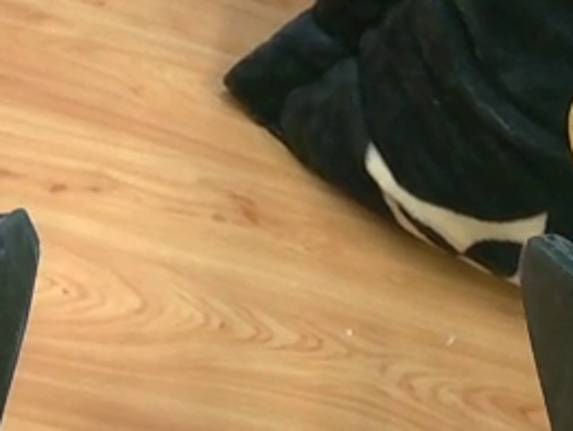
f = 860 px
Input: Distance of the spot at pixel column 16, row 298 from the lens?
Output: approx. 5.6in
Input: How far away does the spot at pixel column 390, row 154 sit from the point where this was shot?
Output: approx. 19.3in
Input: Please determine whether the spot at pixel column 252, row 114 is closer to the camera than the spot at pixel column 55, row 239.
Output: no
